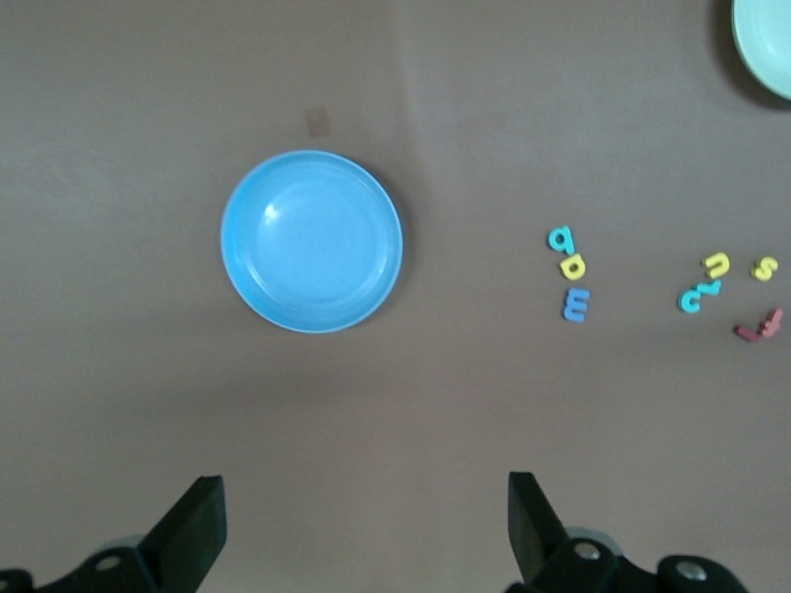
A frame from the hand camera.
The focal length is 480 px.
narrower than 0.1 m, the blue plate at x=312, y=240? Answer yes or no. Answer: no
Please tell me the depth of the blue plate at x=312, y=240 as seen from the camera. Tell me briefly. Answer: Approximately 0.54 m.
